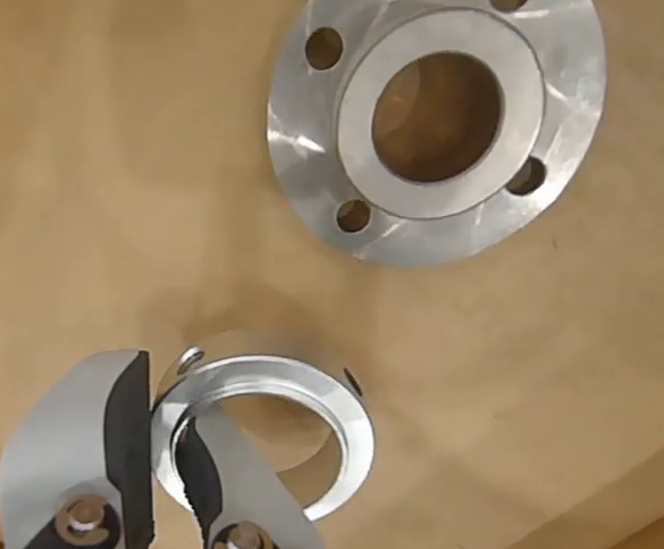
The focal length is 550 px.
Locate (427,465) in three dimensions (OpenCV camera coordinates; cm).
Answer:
(2.5, 4.9, 14.5)

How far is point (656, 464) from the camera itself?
0.462ft

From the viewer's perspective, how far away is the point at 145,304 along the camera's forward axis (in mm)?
135

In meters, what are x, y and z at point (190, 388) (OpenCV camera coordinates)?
(-0.029, 0.023, 0.112)

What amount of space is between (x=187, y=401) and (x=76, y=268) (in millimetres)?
50

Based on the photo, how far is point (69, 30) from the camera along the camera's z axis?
0.376 feet

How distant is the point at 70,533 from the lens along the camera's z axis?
0.069 m

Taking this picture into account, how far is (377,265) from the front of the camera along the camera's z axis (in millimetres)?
129

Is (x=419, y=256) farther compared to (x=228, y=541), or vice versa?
(x=419, y=256)

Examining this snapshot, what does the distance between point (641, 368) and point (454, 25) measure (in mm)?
83

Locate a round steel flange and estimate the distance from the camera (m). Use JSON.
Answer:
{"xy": [433, 94], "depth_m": 0.114}

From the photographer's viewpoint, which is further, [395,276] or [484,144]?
[395,276]

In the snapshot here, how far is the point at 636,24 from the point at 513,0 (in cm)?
2.1

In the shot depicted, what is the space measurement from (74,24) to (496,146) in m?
0.085

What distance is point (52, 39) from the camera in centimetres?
11.5

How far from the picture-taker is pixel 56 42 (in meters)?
0.116

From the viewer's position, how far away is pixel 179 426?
0.112m

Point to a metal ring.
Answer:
(308, 397)

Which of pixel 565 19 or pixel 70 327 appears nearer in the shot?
pixel 565 19
